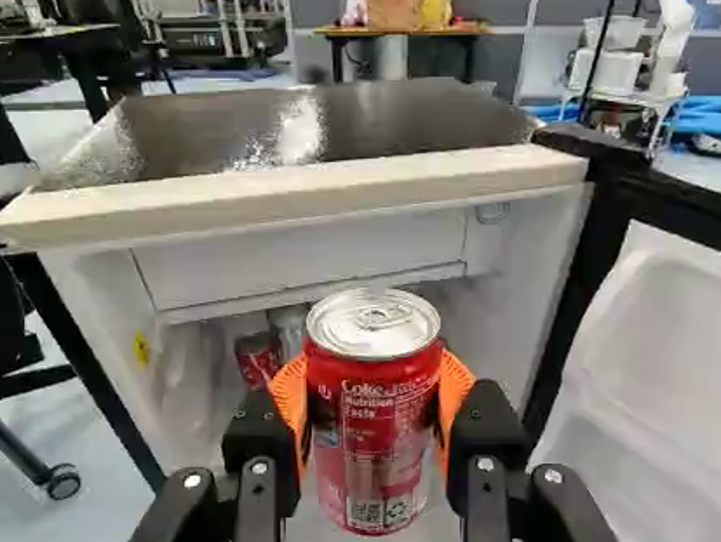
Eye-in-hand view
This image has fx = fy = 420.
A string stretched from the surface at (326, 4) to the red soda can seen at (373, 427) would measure twelve feet.
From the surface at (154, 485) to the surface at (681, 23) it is ten feet.
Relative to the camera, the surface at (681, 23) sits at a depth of seven feet.
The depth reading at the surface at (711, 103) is nine feet.
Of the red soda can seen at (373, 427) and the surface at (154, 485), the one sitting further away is the surface at (154, 485).
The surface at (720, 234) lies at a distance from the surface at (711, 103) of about twelve feet.
